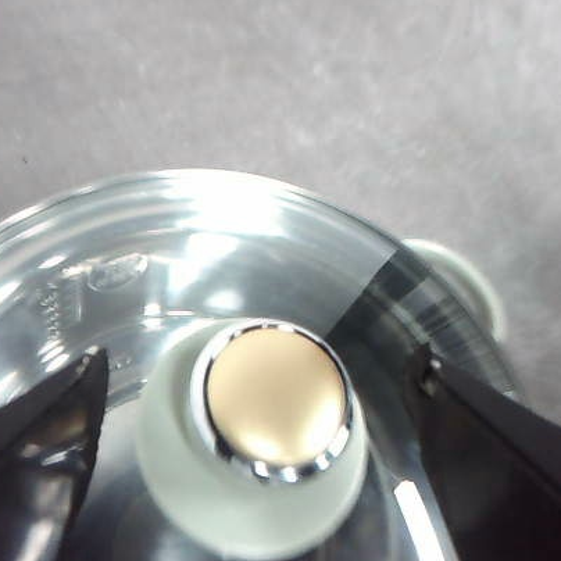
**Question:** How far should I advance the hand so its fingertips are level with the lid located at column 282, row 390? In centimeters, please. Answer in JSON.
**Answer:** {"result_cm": 3.0}

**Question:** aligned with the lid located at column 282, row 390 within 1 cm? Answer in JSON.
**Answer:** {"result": false}

